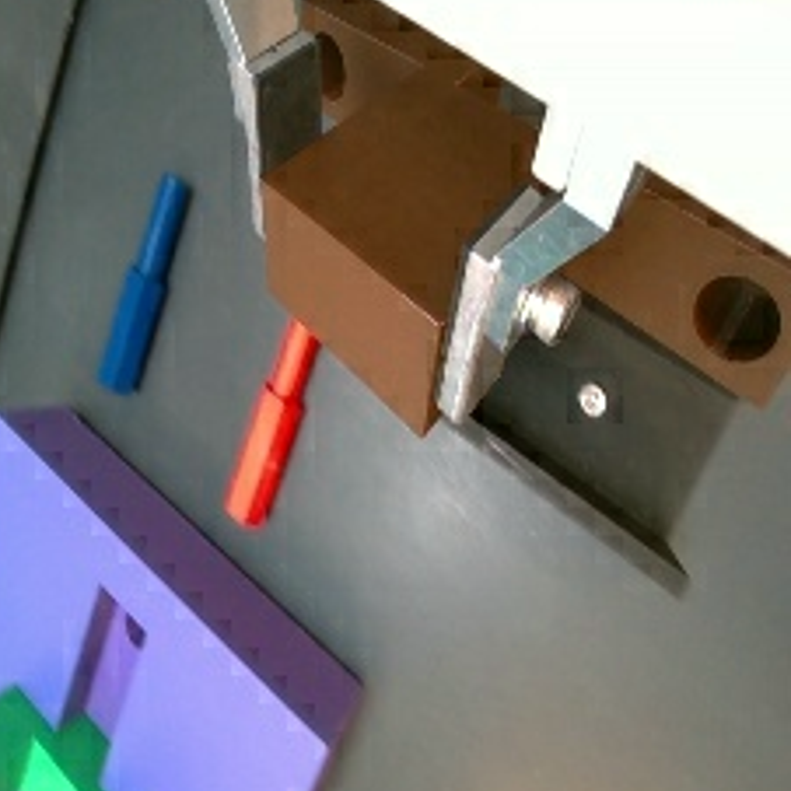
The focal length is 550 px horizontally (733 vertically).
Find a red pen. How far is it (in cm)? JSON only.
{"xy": [271, 439], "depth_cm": 28.3}
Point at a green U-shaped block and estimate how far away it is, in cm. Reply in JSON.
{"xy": [5, 747], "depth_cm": 28.0}
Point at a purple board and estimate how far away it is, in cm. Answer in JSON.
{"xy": [78, 582], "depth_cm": 28.8}
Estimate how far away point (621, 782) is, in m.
0.245
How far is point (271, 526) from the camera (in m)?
0.307
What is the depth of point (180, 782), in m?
0.269
